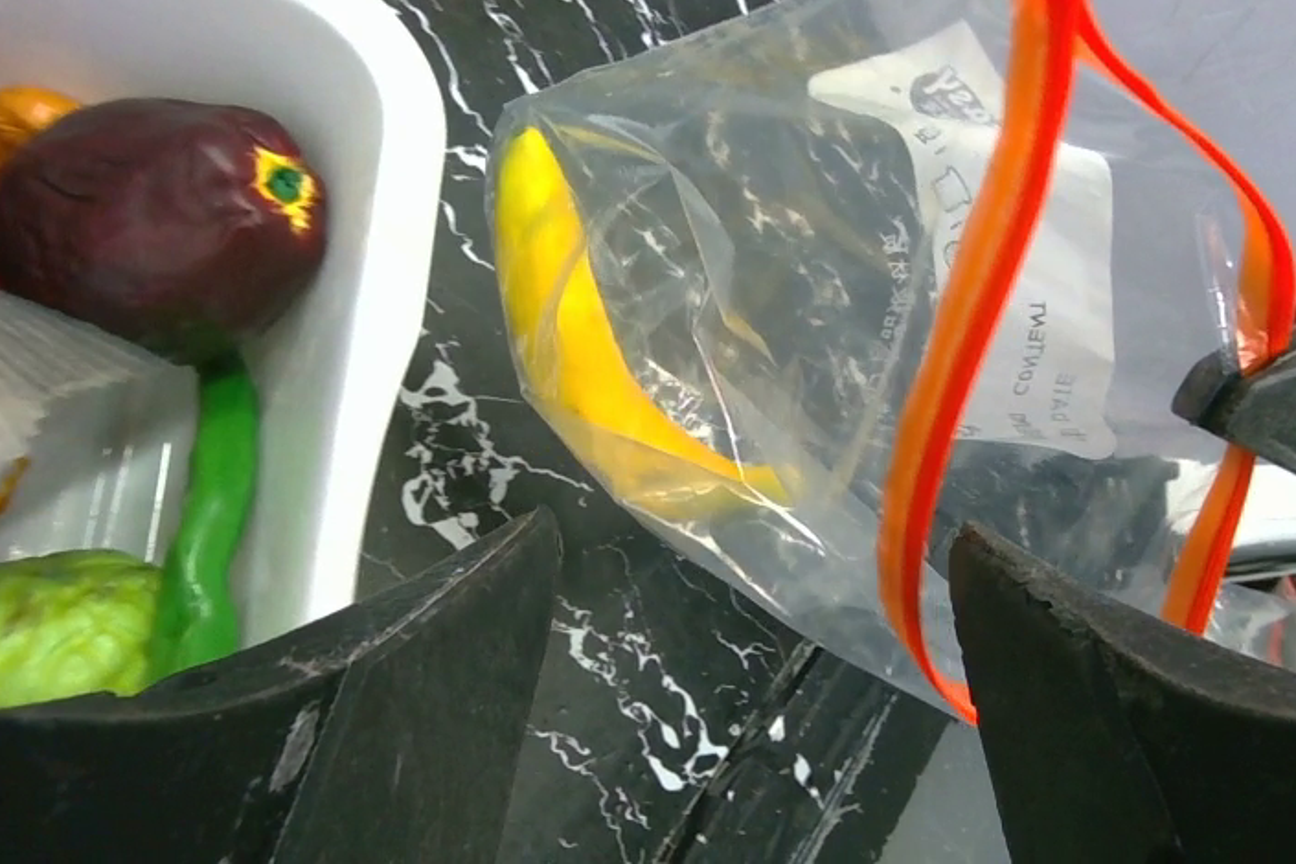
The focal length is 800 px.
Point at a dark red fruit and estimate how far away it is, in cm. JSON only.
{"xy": [159, 197], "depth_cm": 20.0}
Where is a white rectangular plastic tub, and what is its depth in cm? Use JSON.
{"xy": [300, 50], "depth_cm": 22.1}
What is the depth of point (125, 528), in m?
0.27
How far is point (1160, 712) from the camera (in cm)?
6.8
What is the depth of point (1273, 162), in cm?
58.8
